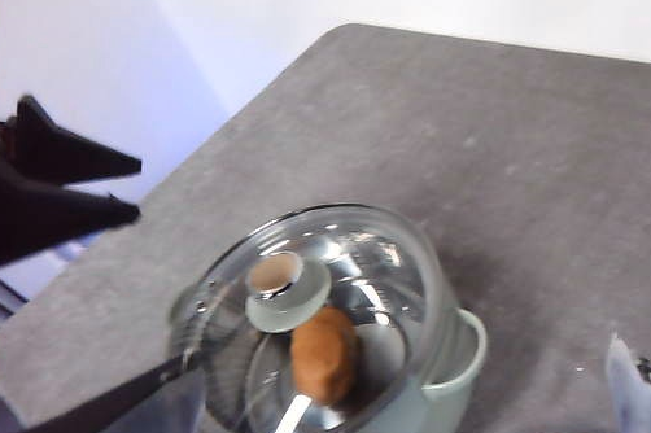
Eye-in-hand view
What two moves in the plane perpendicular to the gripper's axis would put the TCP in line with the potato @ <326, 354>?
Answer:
It's 6.9cm left and 18.0cm down in the gripper's frame.
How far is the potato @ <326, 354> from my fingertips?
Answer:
The fingertips are 36.0cm from the potato @ <326, 354>.
